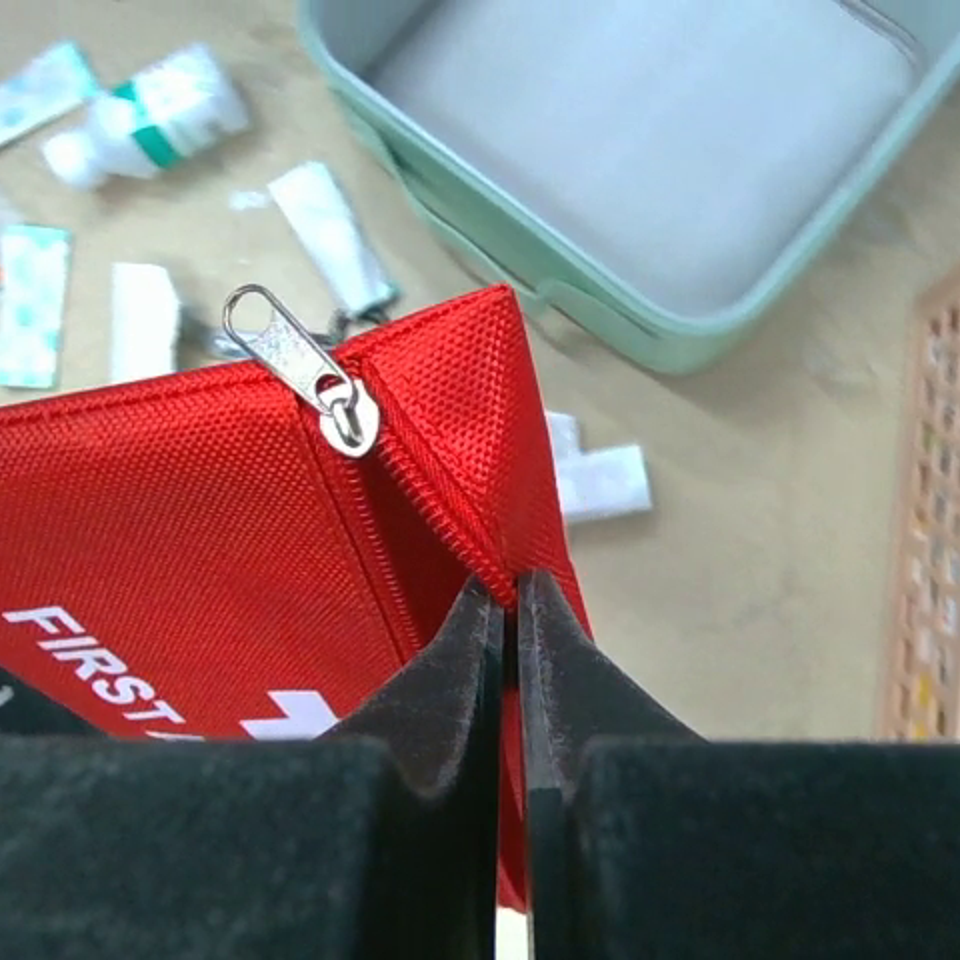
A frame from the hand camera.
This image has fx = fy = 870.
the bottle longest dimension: 0.103 m
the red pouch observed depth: 0.147 m
